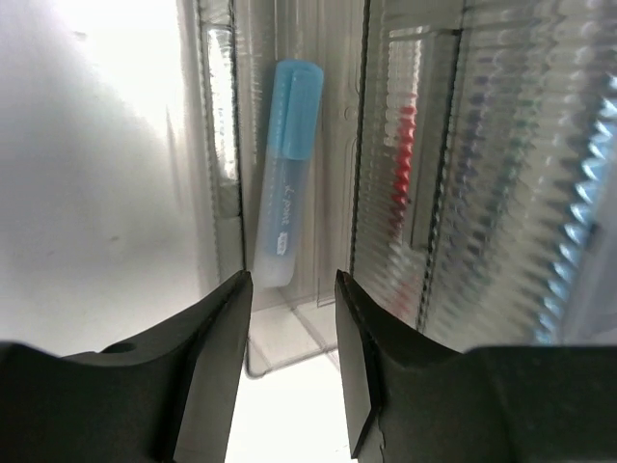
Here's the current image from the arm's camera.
What is the depth gap between the gripper fingertips and the blue marker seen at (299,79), along the approach direction only? Roughly is fine. Write numbers in words.
Nine centimetres.
